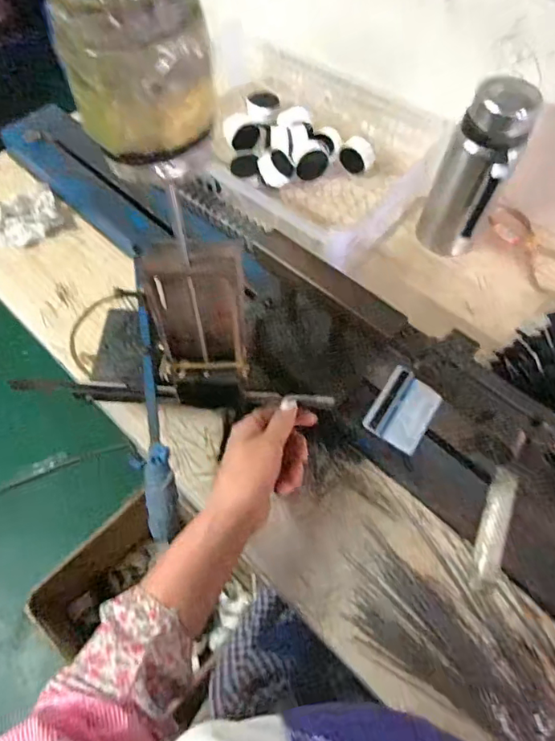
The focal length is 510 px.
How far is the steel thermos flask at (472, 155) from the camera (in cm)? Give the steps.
Endpoints: (522, 79), (431, 253)
Real size ≈ 23.8 cm
Size in pixels = sqrt((522 - 431)^2 + (253 - 79)^2) = 196 px
Distance = focal length * real size / size in pixels = 510 * 23.8 / 196 = 61.9 cm
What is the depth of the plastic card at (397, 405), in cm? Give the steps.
Endpoints: (422, 381), (384, 442)
Real size ≈ 7.5 cm
Size in pixels = sqrt((422 - 384)^2 + (442 - 381)^2) = 72 px
Distance = focal length * real size / size in pixels = 510 * 7.5 / 72 = 53.1 cm
